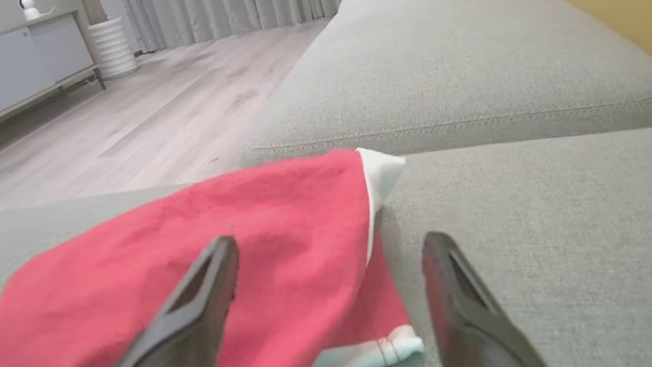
closest to cam between the point at 650,74 and the garment seen at 281,268? Format: JSON
=> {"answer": "garment seen at 281,268"}
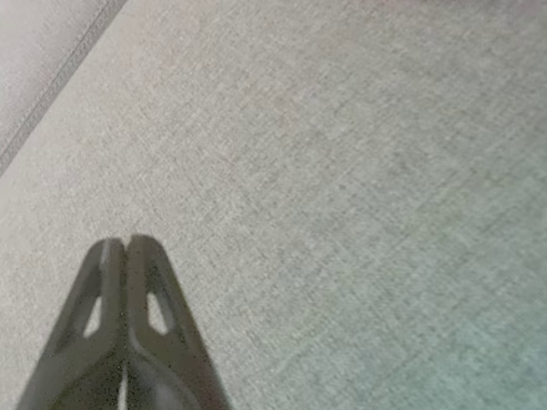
closest to cam between the point at 332,112 and the point at 188,138? Format: JSON
=> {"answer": "point at 332,112"}
